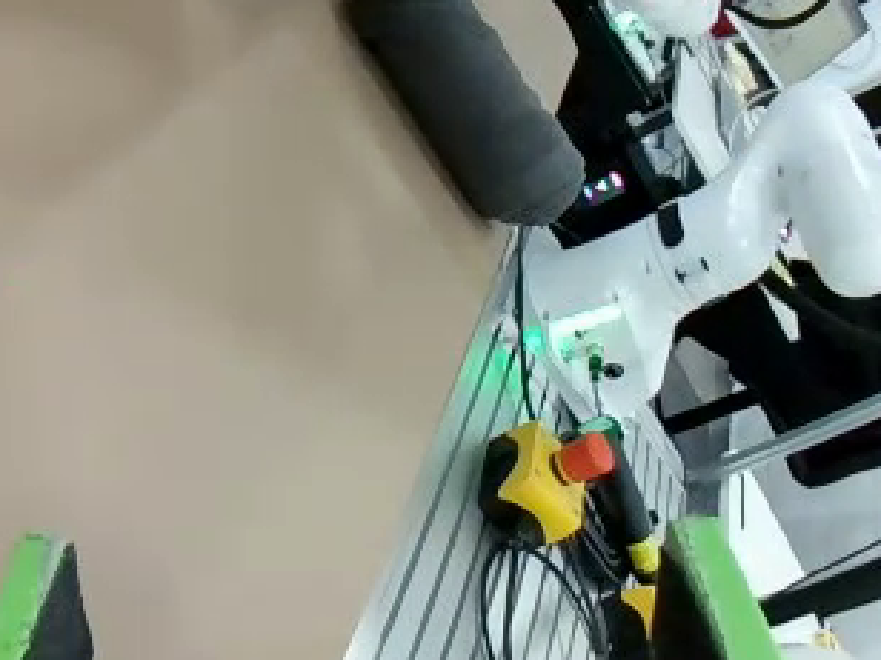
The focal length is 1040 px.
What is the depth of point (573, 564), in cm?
91.2
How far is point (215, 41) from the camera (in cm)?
52.4
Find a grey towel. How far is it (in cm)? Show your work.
Pixel: (501, 144)
Edge pixels: (413, 116), (508, 52)
Span in the image = √((508 - 413)² + (116 - 52)²) = 115 px
Actual span ≈ 7.5 cm
Distance = focal length · actual span / span in the image = 1040 · 7.5 / 115 = 67.8 cm
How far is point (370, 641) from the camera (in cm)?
65.2
